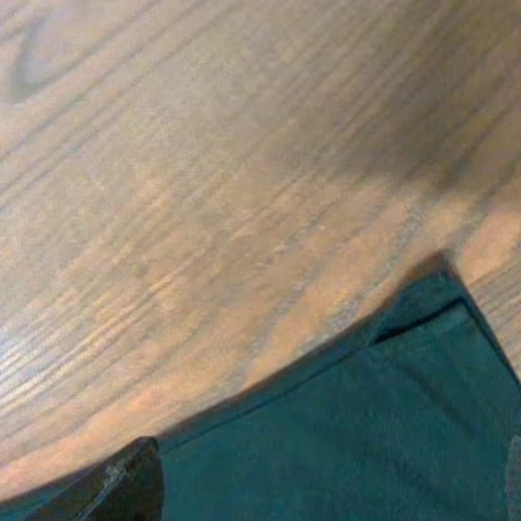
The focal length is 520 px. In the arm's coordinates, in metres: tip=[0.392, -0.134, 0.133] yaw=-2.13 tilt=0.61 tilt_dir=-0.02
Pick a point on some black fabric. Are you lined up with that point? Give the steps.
Black fabric: at (337, 475)
Where the gripper would land if lowered vertically: (441, 393)
Offset right in the image ≈ -0.048 m
Offset up in the image ≈ -0.040 m
Image right, in the arm's axes = (cos(yaw), sin(yaw)) = (cos(-2.13), sin(-2.13)) = (-0.531, -0.848)
Image up, in the arm's axes = (-sin(yaw), cos(yaw)) = (0.848, -0.531)
Move = offset right · image right + offset up · image up = -0.048 · (-0.531, -0.848) + (-0.040) · (0.848, -0.531) = (-0.008, 0.062) m
Goal = tip + move = (0.392, -0.134) + (-0.008, 0.062) = (0.384, -0.072) m
Distance to move = √((-0.008)² + 0.062²) = 0.063 m
Lined up (within 0.02 m)? 0.063 ≥ 0.02, so no
